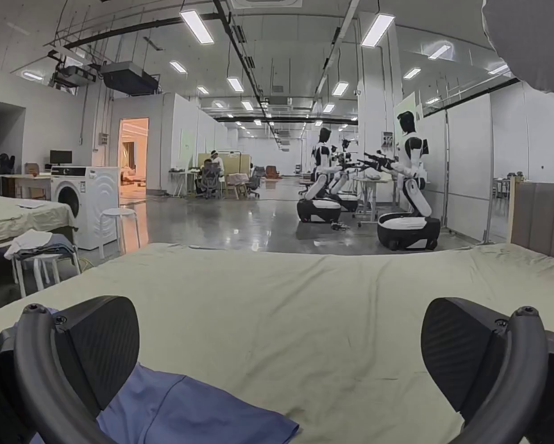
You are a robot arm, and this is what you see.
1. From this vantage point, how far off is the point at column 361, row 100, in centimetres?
584.7cm, roughly.
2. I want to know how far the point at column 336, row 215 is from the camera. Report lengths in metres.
It's roughly 4.028m from the lens.
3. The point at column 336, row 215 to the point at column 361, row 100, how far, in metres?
3.755m or so.
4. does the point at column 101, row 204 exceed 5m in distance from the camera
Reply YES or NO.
NO
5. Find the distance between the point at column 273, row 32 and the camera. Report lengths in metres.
Depth: 6.114m.
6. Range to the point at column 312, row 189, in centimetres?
414.0cm.
